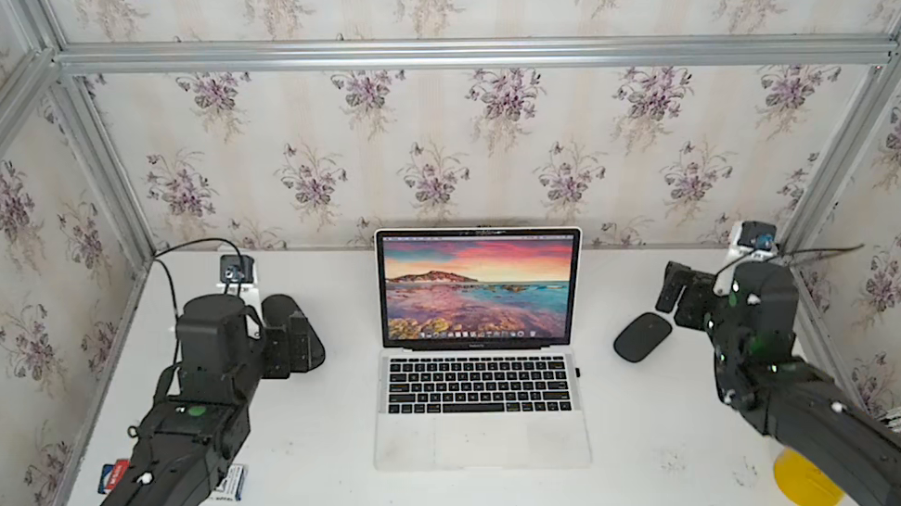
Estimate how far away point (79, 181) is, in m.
1.08
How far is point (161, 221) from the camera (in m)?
1.22
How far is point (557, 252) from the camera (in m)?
1.00
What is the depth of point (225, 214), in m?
1.22
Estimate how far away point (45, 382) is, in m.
0.97
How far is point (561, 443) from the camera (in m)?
0.98
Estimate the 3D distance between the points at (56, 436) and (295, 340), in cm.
46.3
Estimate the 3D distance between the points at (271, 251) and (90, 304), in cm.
31.6
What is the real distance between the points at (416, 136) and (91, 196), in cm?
54.0
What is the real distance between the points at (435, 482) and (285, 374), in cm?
29.4
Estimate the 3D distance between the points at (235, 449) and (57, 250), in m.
0.59
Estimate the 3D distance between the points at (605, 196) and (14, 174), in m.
0.91
